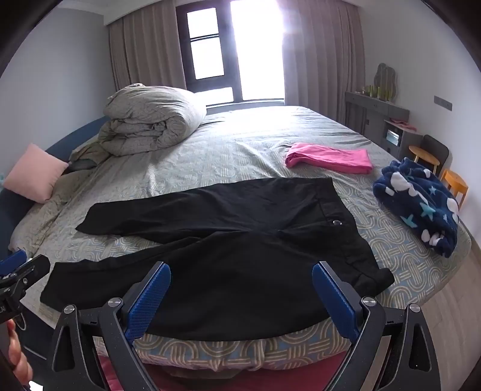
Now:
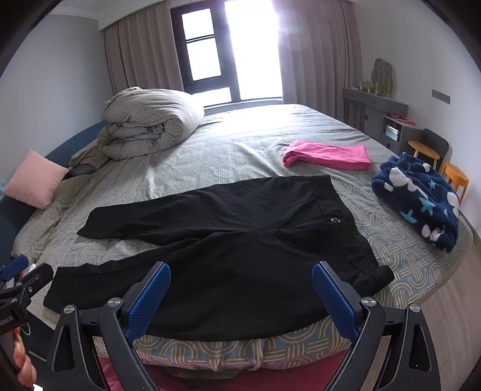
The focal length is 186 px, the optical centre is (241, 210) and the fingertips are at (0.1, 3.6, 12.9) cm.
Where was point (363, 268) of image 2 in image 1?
[364, 270]
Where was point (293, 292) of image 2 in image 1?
[297, 292]
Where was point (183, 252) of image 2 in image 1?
[184, 251]
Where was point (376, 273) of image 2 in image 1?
[376, 275]
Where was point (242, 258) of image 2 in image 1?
[245, 257]
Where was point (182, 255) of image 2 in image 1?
[183, 254]
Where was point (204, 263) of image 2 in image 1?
[207, 261]
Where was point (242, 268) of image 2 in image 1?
[246, 267]
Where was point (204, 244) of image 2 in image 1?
[205, 244]
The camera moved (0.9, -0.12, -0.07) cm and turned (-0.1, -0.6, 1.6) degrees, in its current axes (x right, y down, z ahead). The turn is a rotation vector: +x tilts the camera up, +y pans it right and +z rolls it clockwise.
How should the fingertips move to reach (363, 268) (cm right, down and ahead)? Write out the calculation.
In image 1: (364, 270)
Lens distortion: too large to triangulate
Estimated depth ≈ 24.0 cm
Right of the camera ≈ 19.6 cm
Down from the camera ≈ 9.2 cm
From the fingertips = (right, down, depth) - fingertips = (19.6, 9.2, 24.0) - (0.1, 3.6, 12.9) = (19.5, 5.6, 11.1) cm
Between the fingers? no
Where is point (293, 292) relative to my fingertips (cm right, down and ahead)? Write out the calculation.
In image 1: (297, 292)
Lens distortion: too large to triangulate
Estimated depth ≈ 24.6 cm
Right of the camera ≈ 7.6 cm
Down from the camera ≈ 11.9 cm
From the fingertips = (right, down, depth) - fingertips = (7.6, 11.9, 24.6) - (0.1, 3.6, 12.9) = (7.5, 8.3, 11.7) cm
Between the fingers? no
